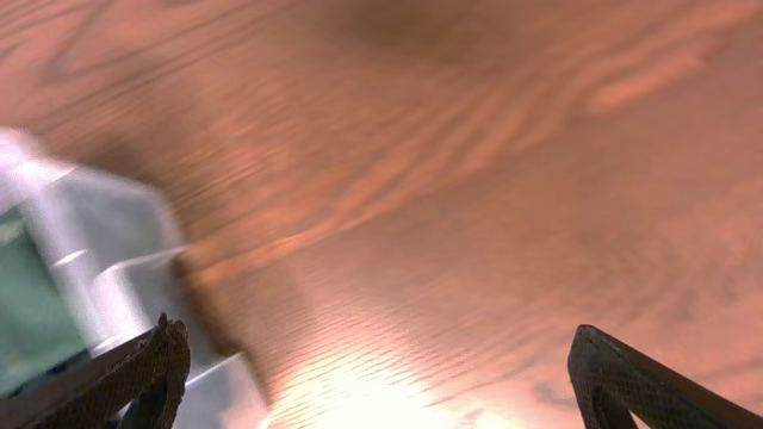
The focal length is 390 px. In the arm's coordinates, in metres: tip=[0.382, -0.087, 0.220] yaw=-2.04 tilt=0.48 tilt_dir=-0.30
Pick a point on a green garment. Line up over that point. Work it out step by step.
Green garment: pixel (41, 340)
Where the gripper would land: (403, 268)
Error right in the image ≈ -0.311 m
Error up in the image ≈ -0.066 m
Image right, in the arm's axes = (cos(yaw), sin(yaw)) = (cos(-2.04), sin(-2.04)) = (-0.452, -0.892)
Image up, in the arm's axes = (-sin(yaw), cos(yaw)) = (0.892, -0.452)
Move = error right × image right + error up × image up = -0.311 × (-0.452, -0.892) + (-0.066) × (0.892, -0.452) = (0.082, 0.307) m
Goal = tip + move = (0.382, -0.087) + (0.082, 0.307) = (0.464, 0.220) m
Distance to move = √(0.082² + 0.307²) = 0.318 m
Lined up to begin with (within 0.02 m)? 0.318 ≥ 0.02, so no
